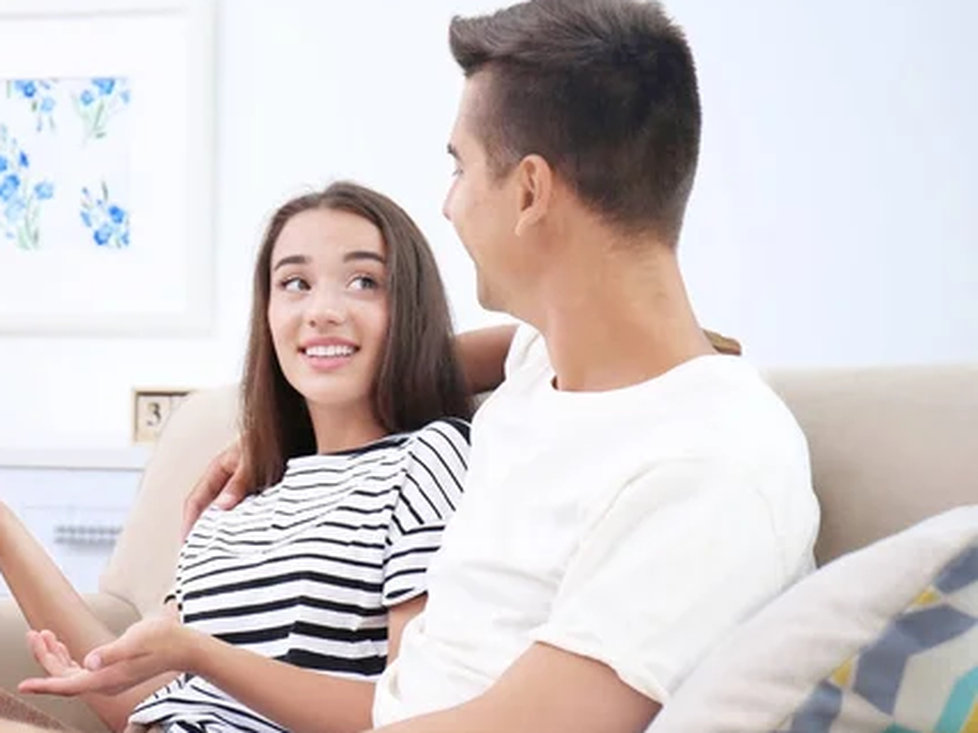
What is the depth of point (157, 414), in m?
3.477
